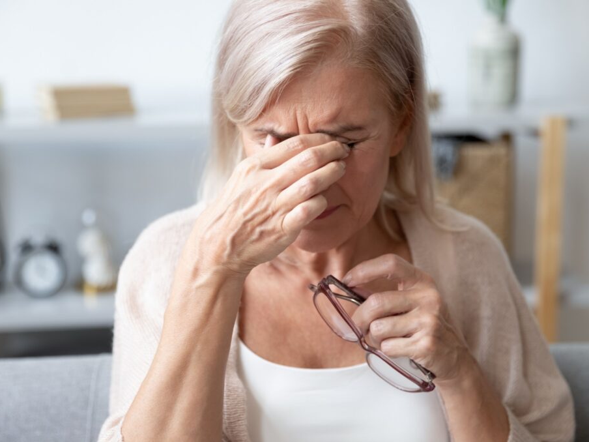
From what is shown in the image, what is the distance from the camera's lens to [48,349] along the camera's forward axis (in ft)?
8.89

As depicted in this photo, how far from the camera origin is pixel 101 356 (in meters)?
1.55

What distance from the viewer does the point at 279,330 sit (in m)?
1.29

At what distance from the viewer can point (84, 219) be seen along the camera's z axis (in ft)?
8.64

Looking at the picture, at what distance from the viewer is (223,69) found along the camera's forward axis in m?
1.18

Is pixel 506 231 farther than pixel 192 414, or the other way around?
pixel 506 231

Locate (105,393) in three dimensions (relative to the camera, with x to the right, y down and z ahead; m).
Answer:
(-0.35, 0.32, 1.46)

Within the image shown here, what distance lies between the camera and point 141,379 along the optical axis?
4.01 ft

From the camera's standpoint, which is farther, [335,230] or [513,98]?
[513,98]

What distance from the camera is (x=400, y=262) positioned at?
3.70 feet

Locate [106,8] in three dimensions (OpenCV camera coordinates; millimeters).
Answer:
(-599, -678, 2533)

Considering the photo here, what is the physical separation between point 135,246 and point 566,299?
1.60 metres

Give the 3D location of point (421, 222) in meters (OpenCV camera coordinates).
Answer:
(0.23, 0.00, 1.41)

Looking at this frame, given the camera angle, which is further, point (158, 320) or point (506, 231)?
point (506, 231)

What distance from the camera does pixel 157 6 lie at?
2.55m

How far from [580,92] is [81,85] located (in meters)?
1.63

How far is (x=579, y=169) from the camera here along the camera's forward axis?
8.91ft

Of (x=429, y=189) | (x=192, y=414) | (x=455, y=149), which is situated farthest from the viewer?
(x=455, y=149)

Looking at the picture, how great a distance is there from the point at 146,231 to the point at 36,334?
5.27 ft

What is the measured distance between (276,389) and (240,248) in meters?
0.30

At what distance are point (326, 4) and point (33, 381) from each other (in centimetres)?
86

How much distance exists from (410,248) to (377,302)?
1.04ft

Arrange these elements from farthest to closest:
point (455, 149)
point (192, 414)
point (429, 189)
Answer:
point (455, 149) → point (429, 189) → point (192, 414)
